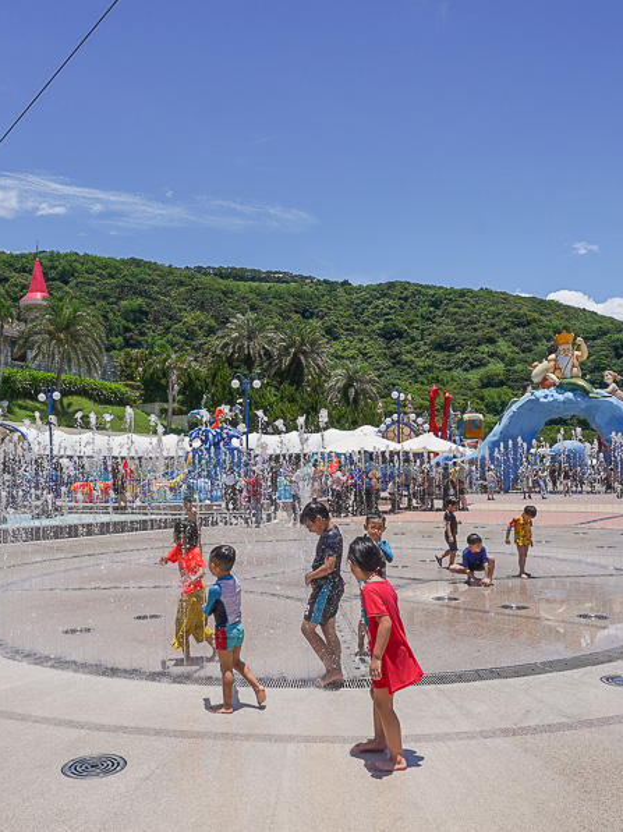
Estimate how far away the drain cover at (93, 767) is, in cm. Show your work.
Endpoints: (61, 769), (126, 763)
Actual size ≈ 34.9 cm
Size in the image = √((126 − 61)² + (769 − 763)²) = 65 px
Focal length ≈ 750 px
Distance = focal length × actual size ÷ size in the image = 750 × 34.9 ÷ 65 = 402.7 cm
